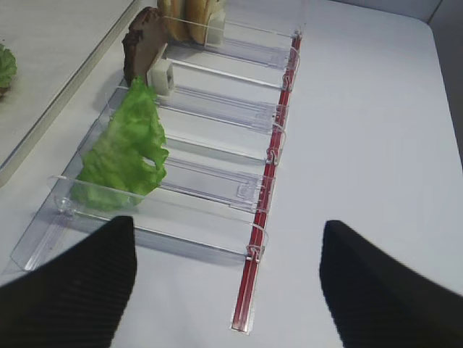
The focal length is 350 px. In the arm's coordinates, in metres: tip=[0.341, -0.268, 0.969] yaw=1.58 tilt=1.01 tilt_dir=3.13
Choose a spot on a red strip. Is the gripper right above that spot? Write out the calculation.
Red strip: at (251, 266)
Spot straight below the gripper: (223, 334)
Gap right in the image ≈ 0.022 m
Gap up in the image ≈ 0.052 m
Image right, in the arm's axes = (cos(yaw), sin(yaw)) = (cos(1.58), sin(1.58)) = (-0.009, 1.000)
Image up, in the arm's axes = (-sin(yaw), cos(yaw)) = (-1.000, -0.009)
Move = gap right × image right + gap up × image up = 0.022 × (-0.009, 1.000) + 0.052 × (-1.000, -0.009) = (-0.052, 0.022) m
Target = tip + move = (0.341, -0.268) + (-0.052, 0.022) = (0.289, -0.246) m
Distance to move = √((-0.052)² + 0.022²) = 0.056 m
Lined up (within 0.02 m)? 0.056 ≥ 0.02, so no
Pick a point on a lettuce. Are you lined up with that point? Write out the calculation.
Lettuce: at (124, 161)
Spot straight below the gripper: (223, 334)
Gap right in the image ≈ -0.081 m
Gap up in the image ≈ 0.117 m
Image right, in the arm's axes = (cos(yaw), sin(yaw)) = (cos(1.58), sin(1.58)) = (-0.009, 1.000)
Image up, in the arm's axes = (-sin(yaw), cos(yaw)) = (-1.000, -0.009)
Move = gap right × image right + gap up × image up = -0.081 × (-0.009, 1.000) + 0.117 × (-1.000, -0.009) = (-0.116, -0.082) m
Target = tip + move = (0.341, -0.268) + (-0.116, -0.082) = (0.225, -0.350) m
Distance to move = √((-0.116)² + (-0.082)²) = 0.142 m
Lined up (within 0.02 m)? 0.142 ≥ 0.02, so no
